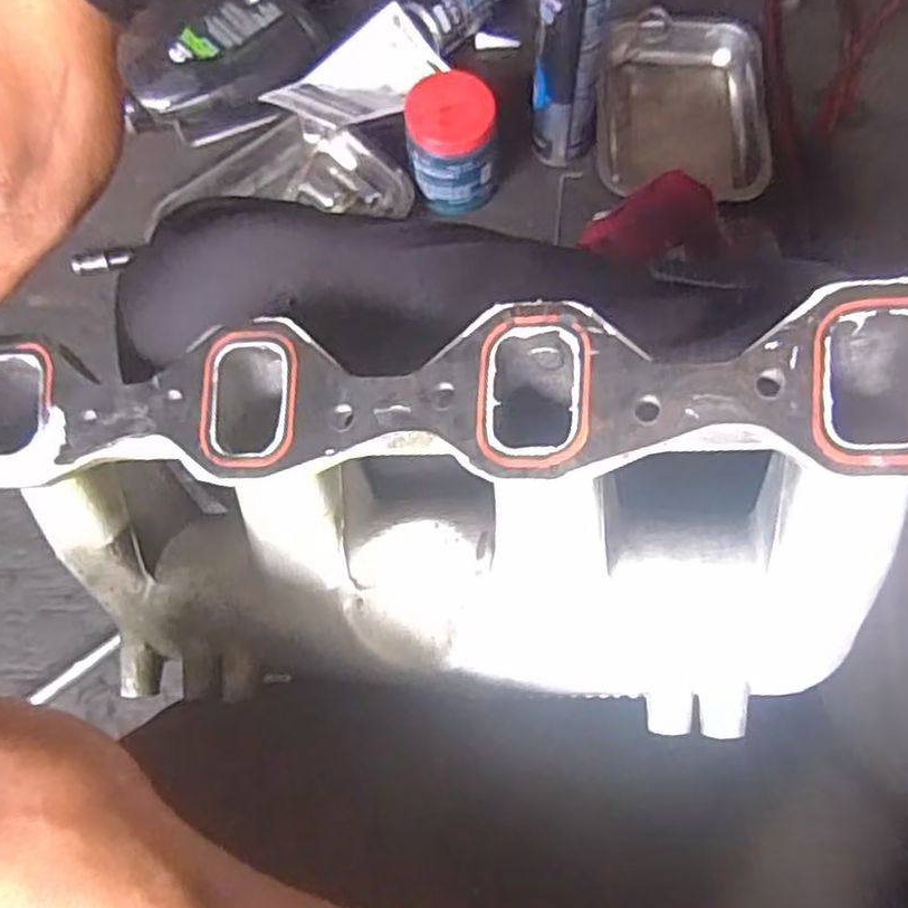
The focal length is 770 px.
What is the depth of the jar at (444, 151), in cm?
80.9
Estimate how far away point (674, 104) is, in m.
0.83
